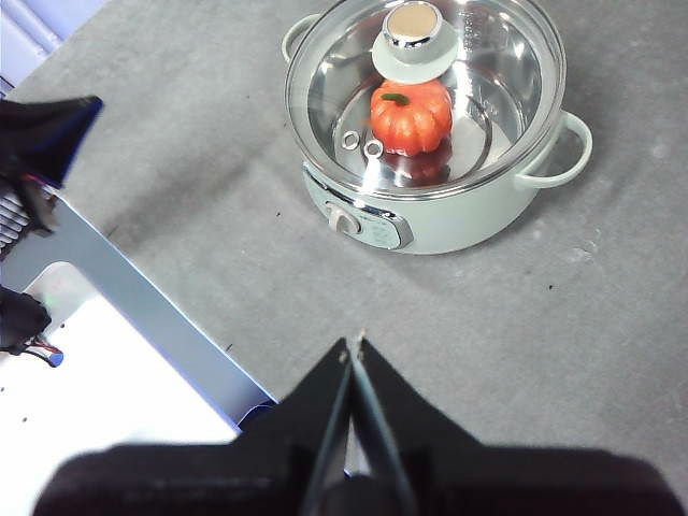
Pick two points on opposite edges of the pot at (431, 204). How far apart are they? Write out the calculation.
Real size ≈ 22.4 cm
Opposite edges: (301, 149), (565, 84)
Size in pixels = √((565 - 301)² + (149 - 84)²) = 272 px
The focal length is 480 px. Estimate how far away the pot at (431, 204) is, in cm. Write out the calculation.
Depth = focal length · real size / size in pixels = 480 · 22.4 / 272 = 39.5 cm
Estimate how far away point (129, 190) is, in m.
0.613
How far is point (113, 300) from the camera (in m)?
0.555
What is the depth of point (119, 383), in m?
0.512
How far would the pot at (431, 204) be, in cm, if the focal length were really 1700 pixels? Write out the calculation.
Depth = focal length · real size / size in pixels = 1700 · 22.4 / 272 = 140.0 cm
